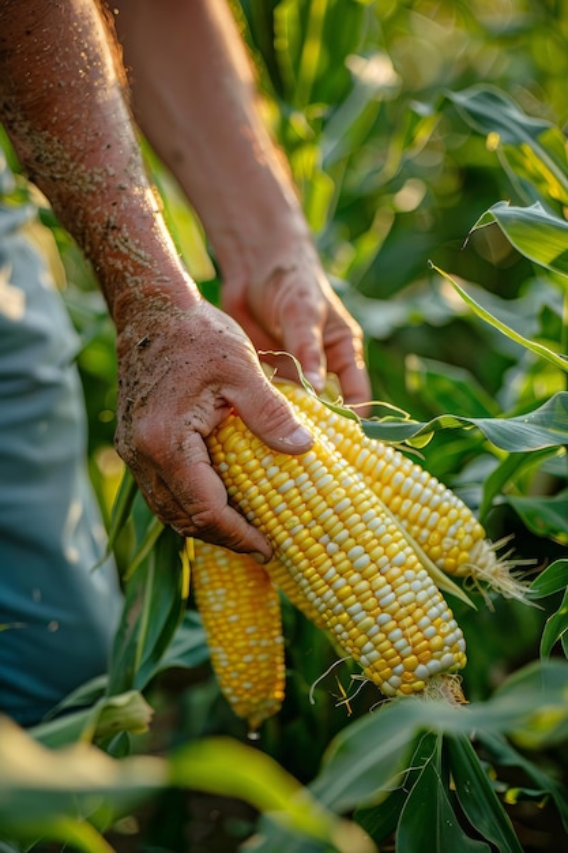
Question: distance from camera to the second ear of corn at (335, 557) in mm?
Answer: About 835 mm.

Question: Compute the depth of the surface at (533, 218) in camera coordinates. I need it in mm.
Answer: About 902 mm.

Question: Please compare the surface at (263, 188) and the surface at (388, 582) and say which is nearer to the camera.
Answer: The surface at (388, 582).

